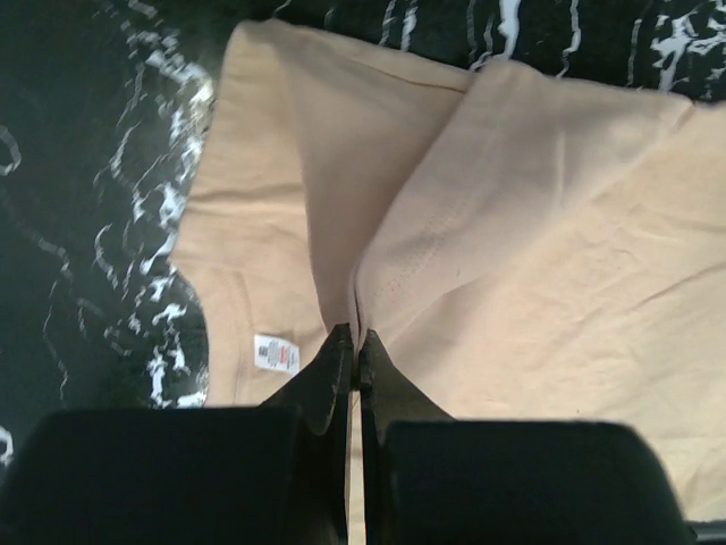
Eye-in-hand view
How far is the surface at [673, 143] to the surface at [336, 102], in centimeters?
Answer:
20.4 centimeters
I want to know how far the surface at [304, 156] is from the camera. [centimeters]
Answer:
23.8 centimeters
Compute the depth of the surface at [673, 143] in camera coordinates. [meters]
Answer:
0.264 meters
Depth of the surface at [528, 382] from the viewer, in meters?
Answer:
0.352 meters
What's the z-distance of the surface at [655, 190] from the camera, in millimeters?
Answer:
282 millimeters
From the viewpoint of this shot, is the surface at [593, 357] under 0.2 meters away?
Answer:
no
